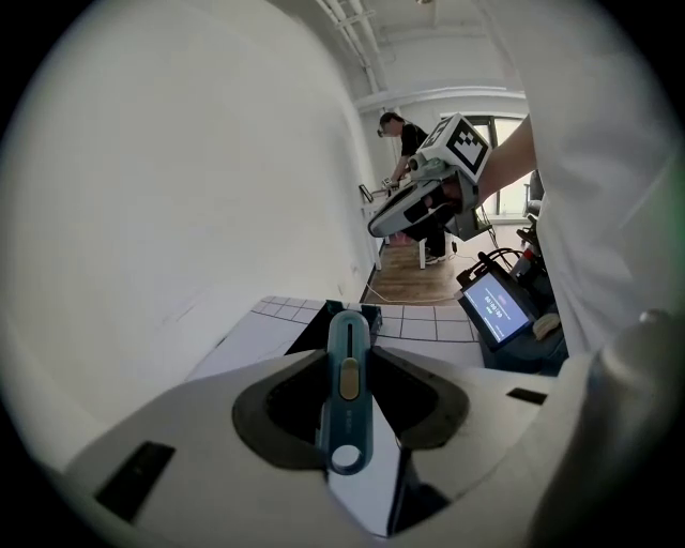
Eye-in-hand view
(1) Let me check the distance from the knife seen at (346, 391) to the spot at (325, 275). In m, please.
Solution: 0.81
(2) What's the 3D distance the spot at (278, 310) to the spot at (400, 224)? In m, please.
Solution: 0.40
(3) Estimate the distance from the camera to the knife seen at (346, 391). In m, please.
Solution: 0.08
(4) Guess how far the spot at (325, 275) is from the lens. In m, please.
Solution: 0.88
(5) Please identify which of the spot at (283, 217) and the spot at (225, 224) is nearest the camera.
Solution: spot at (225, 224)
